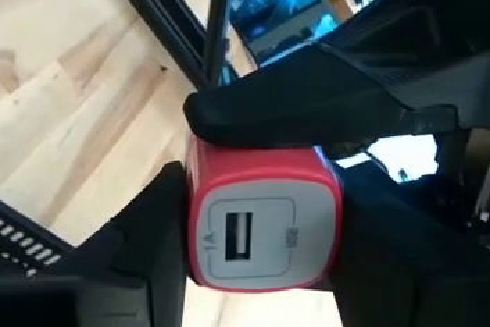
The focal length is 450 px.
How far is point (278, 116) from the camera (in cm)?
8.5
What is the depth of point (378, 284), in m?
0.072
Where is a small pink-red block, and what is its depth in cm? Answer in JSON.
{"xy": [263, 228], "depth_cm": 8.6}
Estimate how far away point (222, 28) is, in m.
0.507
